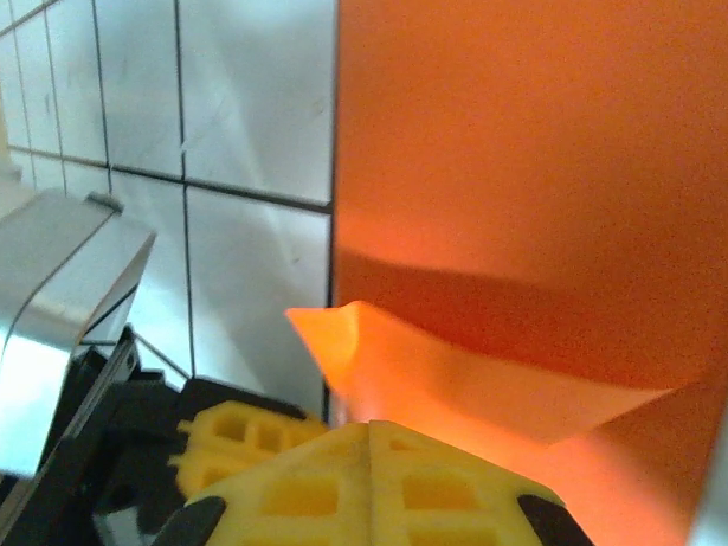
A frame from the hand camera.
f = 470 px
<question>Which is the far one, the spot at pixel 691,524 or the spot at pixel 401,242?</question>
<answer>The spot at pixel 401,242.</answer>
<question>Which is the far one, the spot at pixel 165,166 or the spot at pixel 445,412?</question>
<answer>The spot at pixel 165,166.</answer>
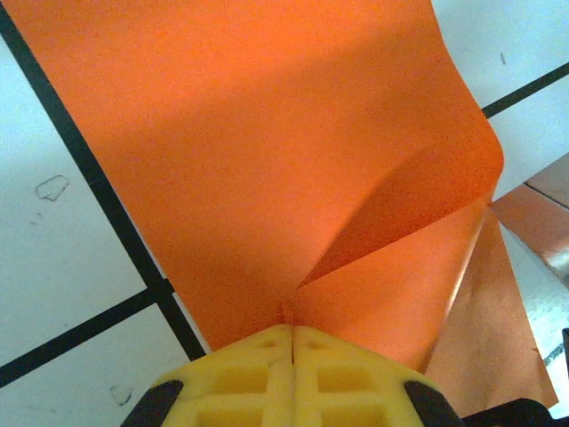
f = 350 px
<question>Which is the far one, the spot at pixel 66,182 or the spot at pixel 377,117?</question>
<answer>The spot at pixel 377,117.</answer>
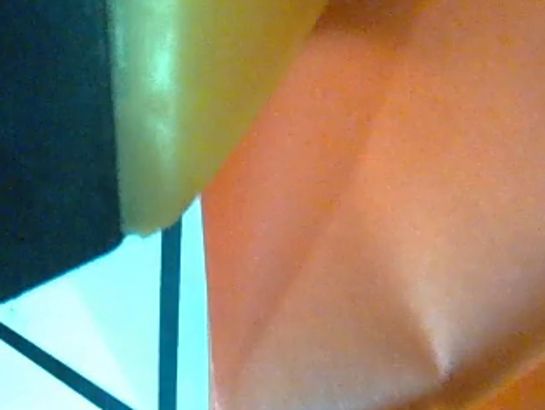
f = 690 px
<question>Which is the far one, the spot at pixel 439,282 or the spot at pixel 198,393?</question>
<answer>The spot at pixel 198,393.</answer>
